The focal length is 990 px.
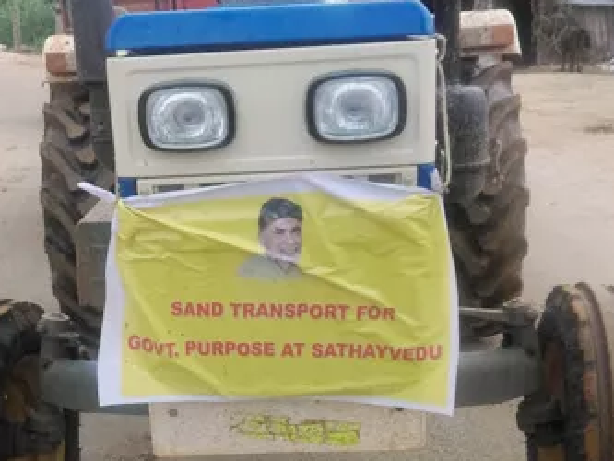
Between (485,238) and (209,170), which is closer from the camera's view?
(209,170)

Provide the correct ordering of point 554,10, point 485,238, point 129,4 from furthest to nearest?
point 554,10
point 129,4
point 485,238

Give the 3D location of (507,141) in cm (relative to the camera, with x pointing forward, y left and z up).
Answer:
(442, -87, 39)

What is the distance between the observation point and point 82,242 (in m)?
2.69

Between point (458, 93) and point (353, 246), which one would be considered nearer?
point (353, 246)

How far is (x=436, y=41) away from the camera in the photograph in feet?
8.02

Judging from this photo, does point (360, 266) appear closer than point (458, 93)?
Yes

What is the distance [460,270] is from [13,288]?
2.78 metres

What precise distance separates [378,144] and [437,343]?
1.64 feet

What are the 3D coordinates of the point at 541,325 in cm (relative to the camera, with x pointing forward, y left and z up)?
(278, -64, -26)

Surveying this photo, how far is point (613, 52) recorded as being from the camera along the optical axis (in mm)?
25453

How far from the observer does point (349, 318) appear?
2380mm

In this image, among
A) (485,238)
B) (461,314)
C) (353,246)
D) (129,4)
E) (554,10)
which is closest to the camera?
(353,246)

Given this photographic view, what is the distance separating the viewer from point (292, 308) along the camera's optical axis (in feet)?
7.79

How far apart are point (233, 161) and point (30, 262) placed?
4.32 meters

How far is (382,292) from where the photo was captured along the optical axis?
93.2 inches

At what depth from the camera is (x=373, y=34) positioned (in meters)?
2.39

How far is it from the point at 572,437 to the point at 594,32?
24.3m

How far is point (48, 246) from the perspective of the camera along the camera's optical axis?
408 centimetres

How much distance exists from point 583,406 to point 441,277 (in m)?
0.51

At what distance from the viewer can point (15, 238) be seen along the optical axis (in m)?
7.29

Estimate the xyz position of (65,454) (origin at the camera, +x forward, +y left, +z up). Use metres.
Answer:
(3.14, 0.78, -0.73)

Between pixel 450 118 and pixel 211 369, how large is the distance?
1.04m
